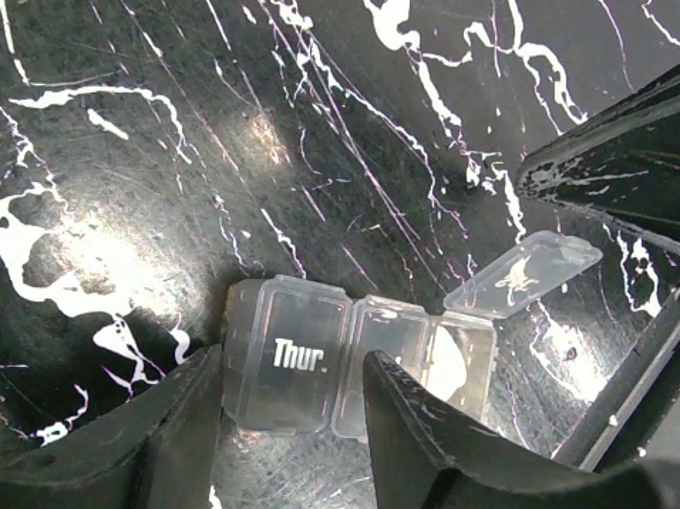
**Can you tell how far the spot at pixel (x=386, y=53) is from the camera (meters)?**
Roughly 0.183 m.

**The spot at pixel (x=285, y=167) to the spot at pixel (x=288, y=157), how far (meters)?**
That's roughly 0.003 m.

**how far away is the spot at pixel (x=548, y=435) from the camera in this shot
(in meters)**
0.228 m from the camera.

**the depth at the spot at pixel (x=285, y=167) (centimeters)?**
Maybe 16.3 cm.

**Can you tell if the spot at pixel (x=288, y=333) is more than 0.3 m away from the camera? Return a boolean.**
False

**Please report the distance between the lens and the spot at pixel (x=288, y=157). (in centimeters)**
16.4 cm or so.

